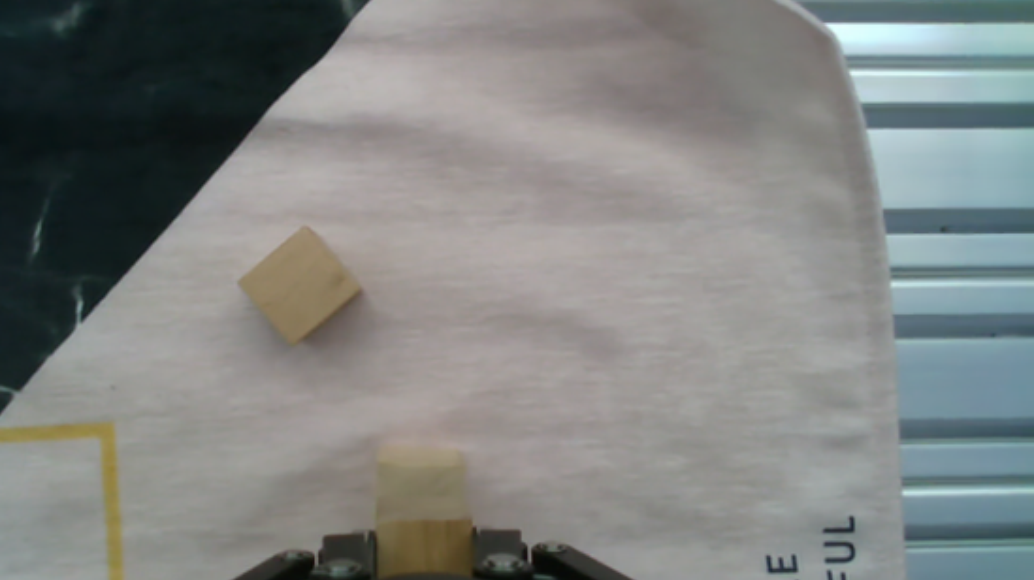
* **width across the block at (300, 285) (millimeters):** 30
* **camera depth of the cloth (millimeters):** 316
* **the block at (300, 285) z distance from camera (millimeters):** 287
